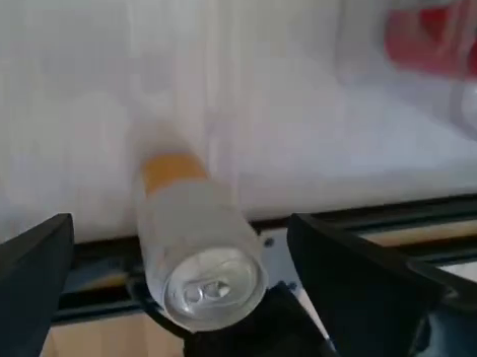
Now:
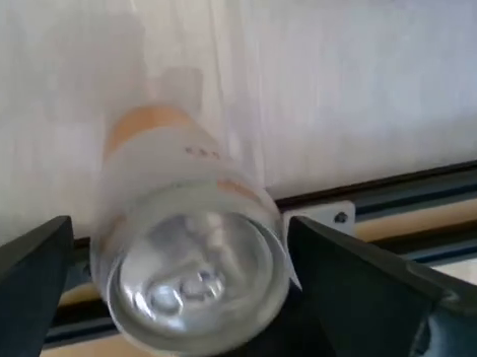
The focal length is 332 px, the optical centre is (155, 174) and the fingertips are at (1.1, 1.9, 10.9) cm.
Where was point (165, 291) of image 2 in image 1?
[194, 290]
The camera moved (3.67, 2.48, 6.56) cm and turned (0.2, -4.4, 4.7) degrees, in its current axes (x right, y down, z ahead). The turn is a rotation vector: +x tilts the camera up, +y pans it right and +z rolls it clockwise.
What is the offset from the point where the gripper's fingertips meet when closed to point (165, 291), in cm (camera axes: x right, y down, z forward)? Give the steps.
In image 1: (194, 290)
Lens distortion: small
Without the rotation = (194, 290) rotated by (-0.2, 4.4, -4.7) degrees = (230, 288)
Parallax in x = 230 - 165 = 65 px
Pixels from centre = 230 - 155 = 75 px
Depth = (focal length × move right - pixels from centre × move ahead) / parallax = (332 × 3.67 - 75 × 6.56) / 65 = (1218.44 - 492) / 65 = 726.44 / 65 = 11.2 cm
Right of the camera = (x - centre x) × depth / focal length = (165 - 155) × 11.2 / 332 = 0.3 cm
Down from the camera = (y - centre y) × depth / focal length = (291 - 174) × 11.2 / 332 = 3.9 cm
Offset = (right, down, depth) - fingertips = (0.3, 3.9, 11.2) - (1.1, 1.9, 10.9) = (-0.8, 2.0, 0.3) cm
Between the fingers? no
